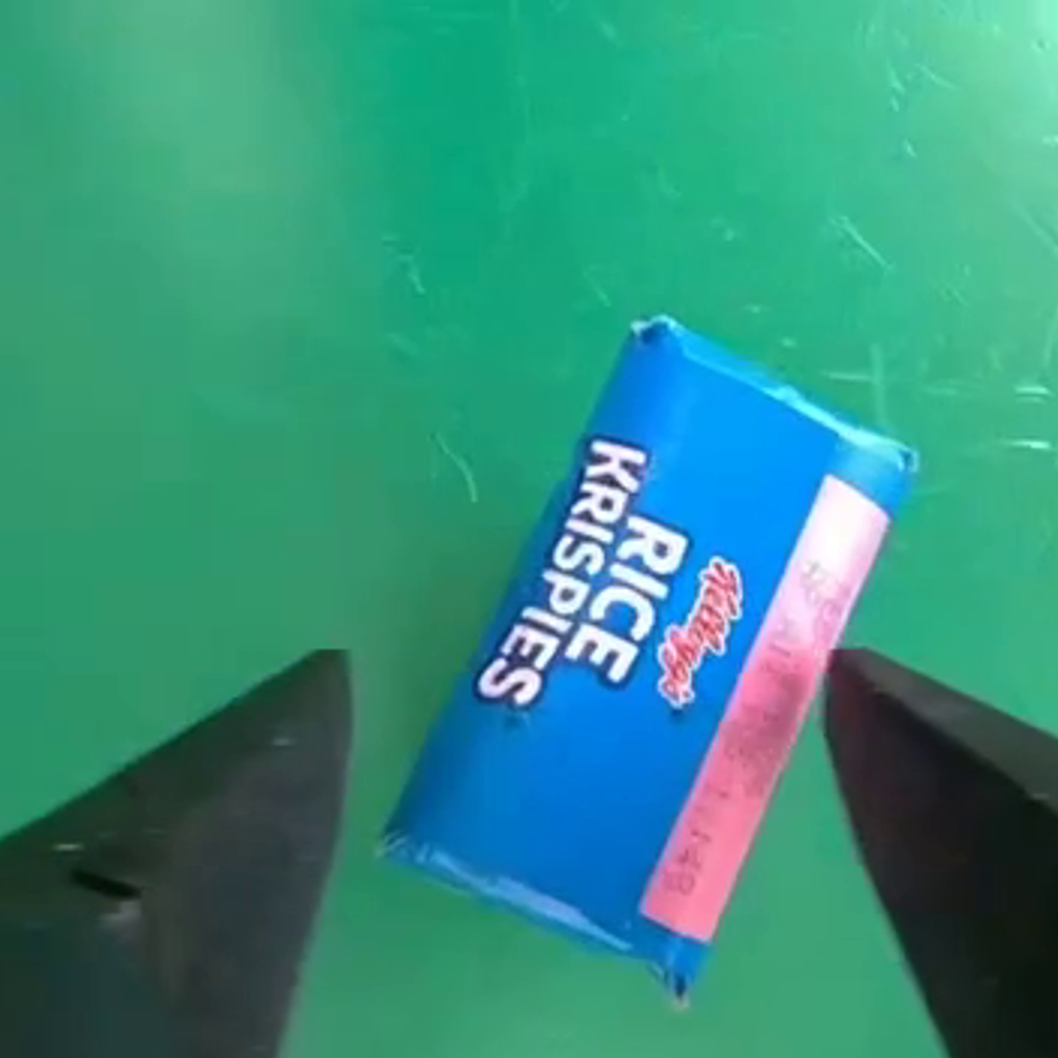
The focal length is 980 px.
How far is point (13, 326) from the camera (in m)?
0.25
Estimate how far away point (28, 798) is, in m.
0.22
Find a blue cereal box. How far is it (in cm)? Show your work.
Position in the image: (653, 689)
Edge pixels: (532, 917), (789, 387)
Size in the image = √((789 − 532)² + (917 − 387)²) = 589 px
Actual size ≈ 6.7 cm
Distance = focal length × actual size / size in the image = 980 × 6.7 / 589 = 11.1 cm
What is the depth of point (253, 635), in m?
0.23
